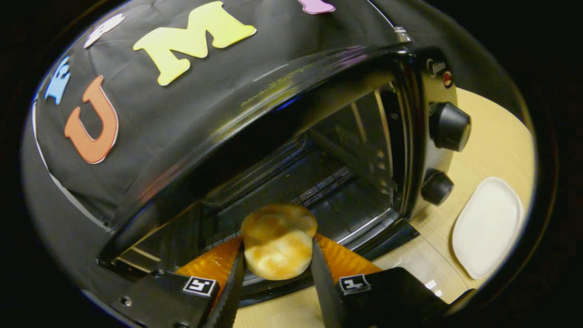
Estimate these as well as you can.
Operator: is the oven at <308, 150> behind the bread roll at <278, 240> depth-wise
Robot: yep
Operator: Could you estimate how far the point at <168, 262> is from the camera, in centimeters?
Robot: roughly 12.6cm
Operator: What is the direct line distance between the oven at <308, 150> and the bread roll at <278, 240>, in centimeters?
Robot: roughly 22.3cm
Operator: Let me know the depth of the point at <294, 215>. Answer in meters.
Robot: roughly 0.132m
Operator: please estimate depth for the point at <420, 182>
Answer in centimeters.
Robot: roughly 10.9cm
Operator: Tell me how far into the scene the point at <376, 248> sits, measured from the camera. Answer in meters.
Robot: roughly 0.154m
